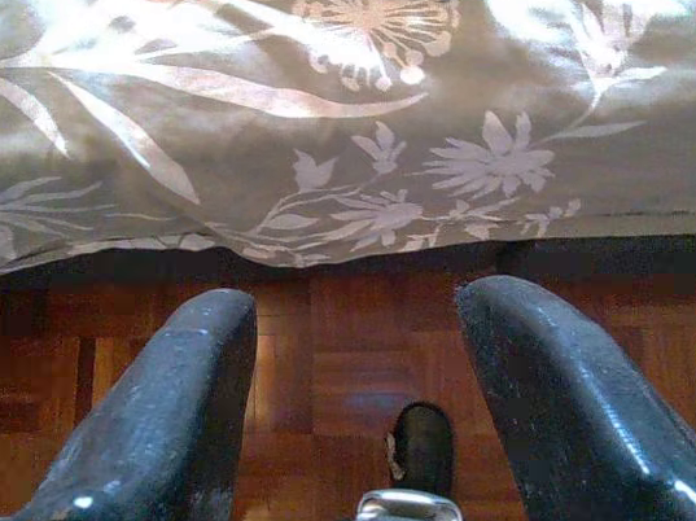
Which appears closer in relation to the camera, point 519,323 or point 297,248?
point 519,323

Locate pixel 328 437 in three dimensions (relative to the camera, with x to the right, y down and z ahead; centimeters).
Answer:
(-2.3, 21.1, 61.4)

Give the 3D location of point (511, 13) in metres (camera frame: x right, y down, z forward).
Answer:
(0.073, -0.110, 0.230)

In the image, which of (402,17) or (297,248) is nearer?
(402,17)

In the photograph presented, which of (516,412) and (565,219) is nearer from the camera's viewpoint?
(516,412)

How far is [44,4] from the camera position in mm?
263

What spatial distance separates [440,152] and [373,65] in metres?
0.056

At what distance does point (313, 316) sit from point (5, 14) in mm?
442

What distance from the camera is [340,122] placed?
0.255 m

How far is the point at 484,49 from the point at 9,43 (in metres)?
0.235

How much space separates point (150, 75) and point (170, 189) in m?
0.063

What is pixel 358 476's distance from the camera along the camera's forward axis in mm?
600

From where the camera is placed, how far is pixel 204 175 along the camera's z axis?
28.6cm

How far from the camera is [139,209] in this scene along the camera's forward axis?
0.327 m

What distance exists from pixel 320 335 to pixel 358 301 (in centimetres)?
6.2

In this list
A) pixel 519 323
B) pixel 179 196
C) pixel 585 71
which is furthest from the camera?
pixel 179 196

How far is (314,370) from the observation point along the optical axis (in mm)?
631

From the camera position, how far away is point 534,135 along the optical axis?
10.00 inches

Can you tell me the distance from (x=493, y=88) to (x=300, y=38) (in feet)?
0.305

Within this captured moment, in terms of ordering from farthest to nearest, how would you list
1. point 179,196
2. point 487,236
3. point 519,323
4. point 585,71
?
point 487,236 > point 179,196 > point 585,71 > point 519,323

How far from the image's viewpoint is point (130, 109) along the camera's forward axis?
26.6 centimetres

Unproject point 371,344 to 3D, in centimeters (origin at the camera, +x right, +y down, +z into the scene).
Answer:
(2.8, 10.1, 62.3)

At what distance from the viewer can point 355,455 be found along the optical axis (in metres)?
0.605
